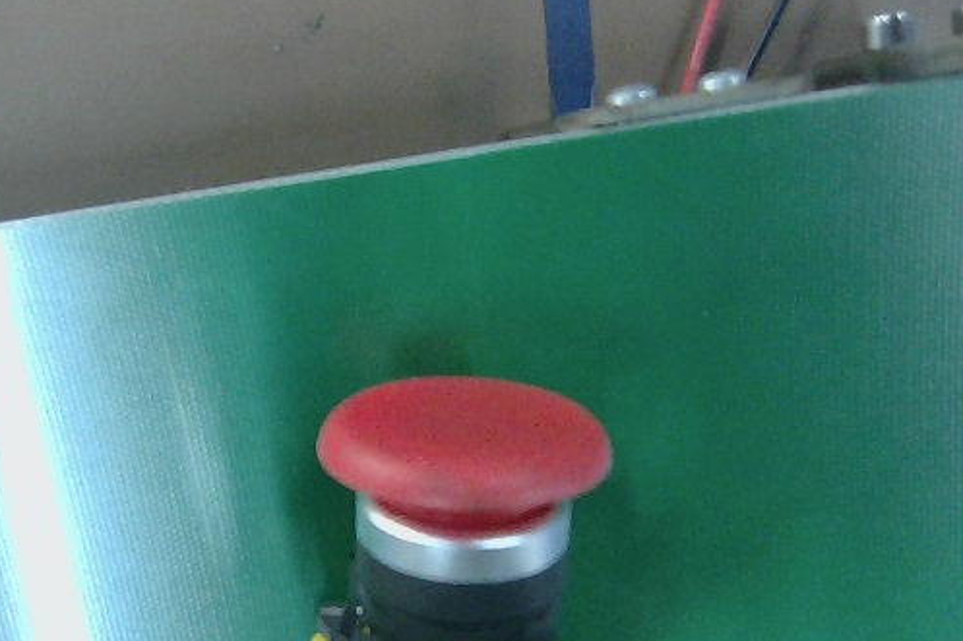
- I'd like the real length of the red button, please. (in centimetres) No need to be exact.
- About 4cm, I think.
